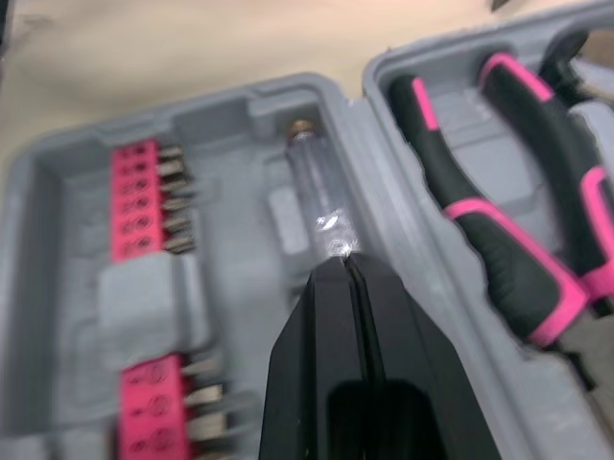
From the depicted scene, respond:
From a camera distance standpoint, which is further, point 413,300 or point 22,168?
point 22,168

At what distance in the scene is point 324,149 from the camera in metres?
0.129

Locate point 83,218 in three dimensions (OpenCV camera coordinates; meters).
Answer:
(-0.079, -0.004, 0.132)

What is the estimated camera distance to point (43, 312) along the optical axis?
11.2cm

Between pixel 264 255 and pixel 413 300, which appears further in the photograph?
pixel 264 255

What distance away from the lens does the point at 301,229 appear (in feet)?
0.382

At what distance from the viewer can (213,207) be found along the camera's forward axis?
126 mm

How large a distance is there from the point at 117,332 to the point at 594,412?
11.9cm

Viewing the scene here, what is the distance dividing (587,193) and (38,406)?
163 mm

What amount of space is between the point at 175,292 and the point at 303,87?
8.4 cm

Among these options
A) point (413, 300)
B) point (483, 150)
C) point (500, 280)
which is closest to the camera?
point (413, 300)

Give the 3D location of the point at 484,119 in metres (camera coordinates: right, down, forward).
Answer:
(0.063, -0.040, 0.135)

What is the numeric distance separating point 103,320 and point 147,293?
13 mm

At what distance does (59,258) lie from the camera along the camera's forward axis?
12.4 centimetres

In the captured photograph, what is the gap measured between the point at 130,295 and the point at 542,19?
175 mm

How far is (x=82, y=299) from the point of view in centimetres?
12.0

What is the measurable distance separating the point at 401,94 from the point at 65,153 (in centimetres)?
12.4

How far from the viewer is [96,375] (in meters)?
0.108

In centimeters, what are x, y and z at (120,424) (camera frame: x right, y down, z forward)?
(-4.7, 4.8, 9.3)

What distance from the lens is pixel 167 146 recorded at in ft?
0.453

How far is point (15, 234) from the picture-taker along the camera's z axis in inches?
4.59

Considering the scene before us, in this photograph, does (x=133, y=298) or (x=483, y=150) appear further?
(x=483, y=150)

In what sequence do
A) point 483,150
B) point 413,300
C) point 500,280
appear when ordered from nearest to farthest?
point 413,300, point 500,280, point 483,150
